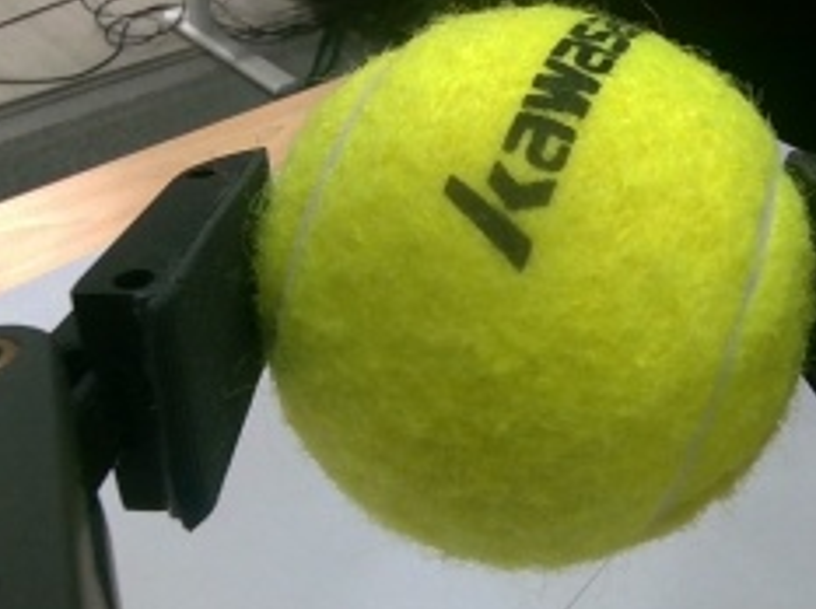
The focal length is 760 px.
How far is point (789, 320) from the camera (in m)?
0.089
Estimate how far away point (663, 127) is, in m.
0.083
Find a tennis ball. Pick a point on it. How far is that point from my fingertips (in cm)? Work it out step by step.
Where the fingertips would meet: pixel (509, 236), depth ≈ 10.8 cm
Tennis ball: pixel (534, 264), depth ≈ 7.8 cm
Ahead = object depth - fingertip depth = 7.8 - 10.8 = -3.0 cm
Right of the fingertips ≈ 0.1 cm
Down from the fingertips ≈ 0.4 cm
Distance = √(ahead² + right² + down²) = √((-3.0)² + 0.1² + 0.4²) = 3.0 cm
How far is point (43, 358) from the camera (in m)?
0.073
